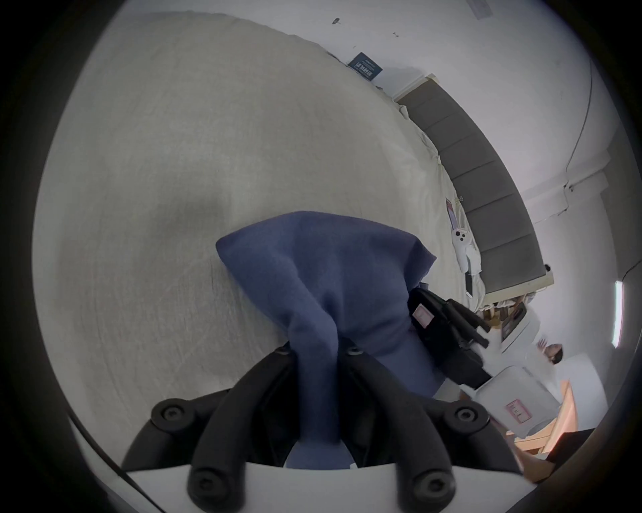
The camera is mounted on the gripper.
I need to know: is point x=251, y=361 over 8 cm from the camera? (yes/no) Yes.
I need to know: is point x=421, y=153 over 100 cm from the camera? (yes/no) No.
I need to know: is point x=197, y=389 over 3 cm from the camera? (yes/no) Yes.
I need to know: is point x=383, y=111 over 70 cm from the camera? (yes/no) No.
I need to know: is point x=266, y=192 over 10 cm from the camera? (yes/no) Yes.
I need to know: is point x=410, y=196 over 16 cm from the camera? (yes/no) Yes.
